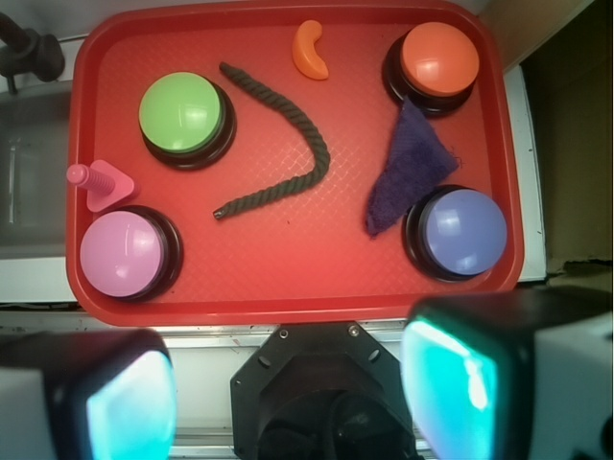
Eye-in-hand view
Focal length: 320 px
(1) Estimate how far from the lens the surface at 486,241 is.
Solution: ~25.9cm
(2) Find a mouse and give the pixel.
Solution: I can't answer that: there isn't a mouse in the photo.
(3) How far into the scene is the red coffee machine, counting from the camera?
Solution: I'd need a view that shows the red coffee machine, and this one doesn't.
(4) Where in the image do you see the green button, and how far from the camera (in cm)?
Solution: 181,112, 25.6cm
